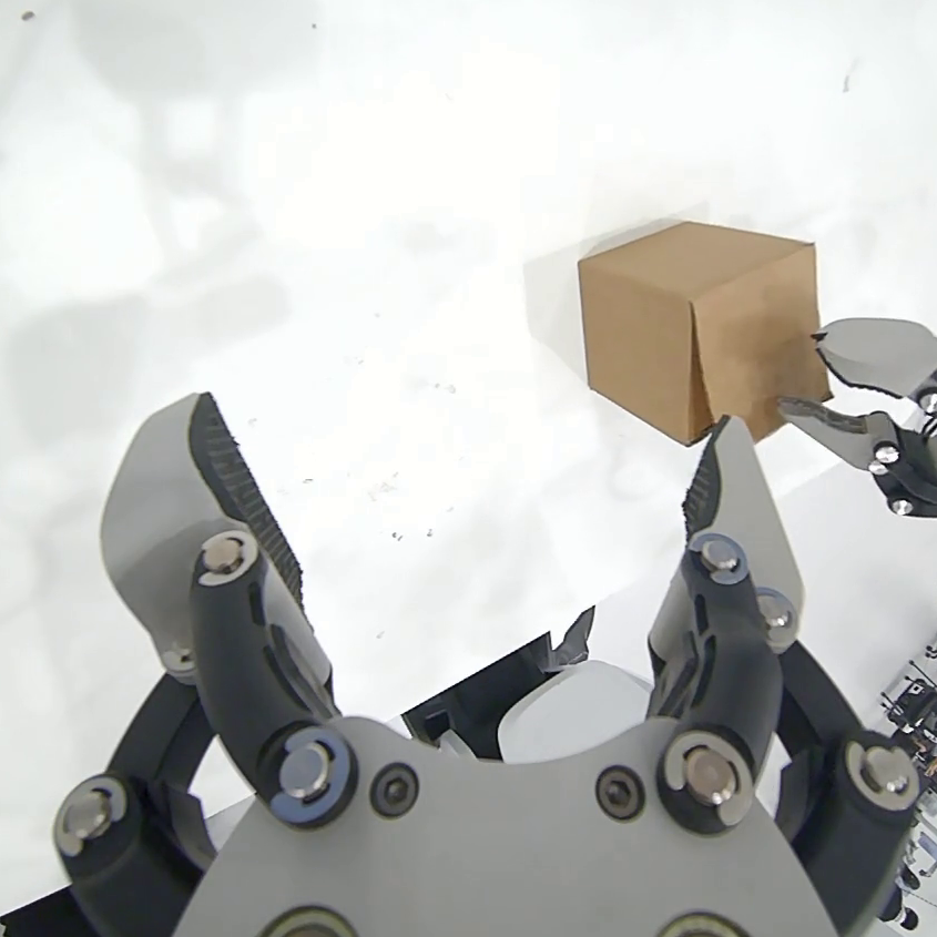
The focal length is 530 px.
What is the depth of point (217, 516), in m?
0.080
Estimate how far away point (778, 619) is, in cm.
8.2
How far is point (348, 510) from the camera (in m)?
0.278
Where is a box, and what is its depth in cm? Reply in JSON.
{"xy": [699, 321], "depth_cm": 22.5}
